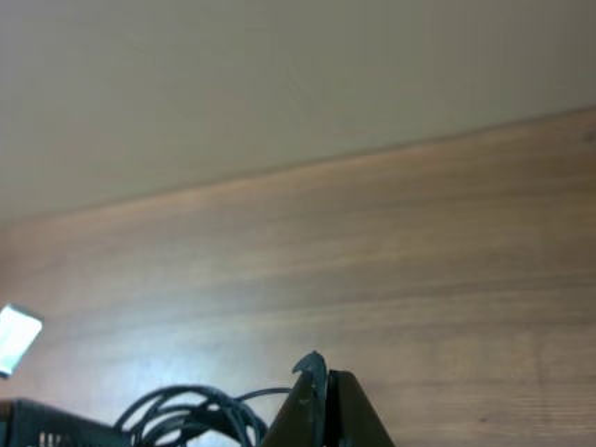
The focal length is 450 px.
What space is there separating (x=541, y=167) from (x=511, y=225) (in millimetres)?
93

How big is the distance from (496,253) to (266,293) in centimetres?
29.0

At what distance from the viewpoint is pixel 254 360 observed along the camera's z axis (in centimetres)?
54.9

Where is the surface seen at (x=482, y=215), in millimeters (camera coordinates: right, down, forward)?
(228, -10, 540)

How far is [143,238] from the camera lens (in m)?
0.727

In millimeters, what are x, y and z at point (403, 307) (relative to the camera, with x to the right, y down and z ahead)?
(124, 98, 516)

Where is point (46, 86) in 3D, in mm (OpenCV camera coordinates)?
(-318, -174, 593)

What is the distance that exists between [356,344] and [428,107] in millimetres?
318

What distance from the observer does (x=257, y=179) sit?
2.317 ft

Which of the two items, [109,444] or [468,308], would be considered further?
[468,308]

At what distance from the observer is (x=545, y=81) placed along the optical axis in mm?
535

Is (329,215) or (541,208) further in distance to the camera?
(329,215)

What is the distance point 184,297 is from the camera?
2.085 feet

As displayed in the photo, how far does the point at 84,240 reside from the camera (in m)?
0.773

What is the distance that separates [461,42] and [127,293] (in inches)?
22.17

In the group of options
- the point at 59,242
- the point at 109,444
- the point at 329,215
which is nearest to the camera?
the point at 109,444

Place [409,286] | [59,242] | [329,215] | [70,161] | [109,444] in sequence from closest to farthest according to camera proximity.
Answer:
[109,444]
[409,286]
[329,215]
[70,161]
[59,242]

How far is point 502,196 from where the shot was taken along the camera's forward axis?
1.785ft

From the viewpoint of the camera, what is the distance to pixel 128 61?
55.1cm

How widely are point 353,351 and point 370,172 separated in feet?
0.838

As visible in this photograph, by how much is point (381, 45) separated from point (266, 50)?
0.133 m

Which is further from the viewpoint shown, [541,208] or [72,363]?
[72,363]

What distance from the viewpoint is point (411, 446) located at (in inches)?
17.29
